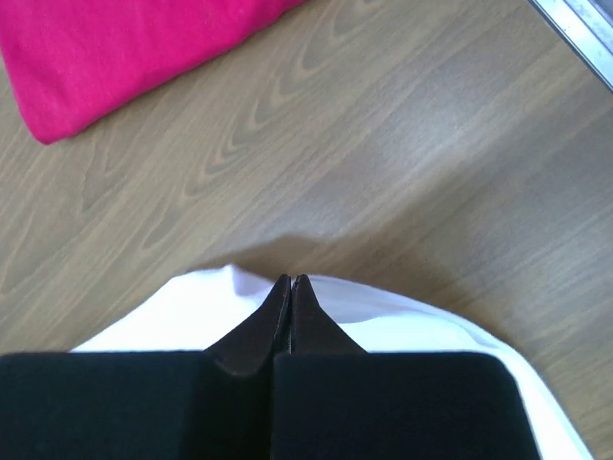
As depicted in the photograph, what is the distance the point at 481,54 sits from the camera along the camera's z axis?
0.207m

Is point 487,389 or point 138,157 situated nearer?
point 487,389

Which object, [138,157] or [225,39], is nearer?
[225,39]

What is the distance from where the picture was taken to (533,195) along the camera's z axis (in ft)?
0.682

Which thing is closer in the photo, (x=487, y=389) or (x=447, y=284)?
(x=487, y=389)

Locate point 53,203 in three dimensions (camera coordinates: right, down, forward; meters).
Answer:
(-0.207, -0.022, 0.320)

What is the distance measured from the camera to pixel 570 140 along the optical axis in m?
0.199

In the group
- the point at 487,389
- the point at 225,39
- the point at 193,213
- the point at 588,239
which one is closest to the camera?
the point at 487,389

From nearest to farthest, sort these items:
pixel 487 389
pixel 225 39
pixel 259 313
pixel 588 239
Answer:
pixel 487 389, pixel 259 313, pixel 588 239, pixel 225 39

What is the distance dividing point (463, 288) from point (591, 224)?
73 mm

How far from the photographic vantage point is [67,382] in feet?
0.110

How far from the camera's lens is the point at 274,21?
0.240m

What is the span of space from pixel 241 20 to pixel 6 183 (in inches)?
10.20

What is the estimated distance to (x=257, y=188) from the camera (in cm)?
26.0

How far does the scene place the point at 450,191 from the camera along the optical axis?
22.1 centimetres

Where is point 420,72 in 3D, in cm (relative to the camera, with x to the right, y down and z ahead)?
(6.4, -8.8, 21.7)

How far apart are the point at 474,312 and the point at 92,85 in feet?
0.928

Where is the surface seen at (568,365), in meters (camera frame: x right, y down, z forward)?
(0.146, 0.075, 0.214)

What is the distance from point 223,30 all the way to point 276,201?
0.347ft

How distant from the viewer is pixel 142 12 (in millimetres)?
239

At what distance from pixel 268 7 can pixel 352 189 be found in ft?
0.369

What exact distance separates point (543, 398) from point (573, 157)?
13.4 centimetres

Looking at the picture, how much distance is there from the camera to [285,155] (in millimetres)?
250
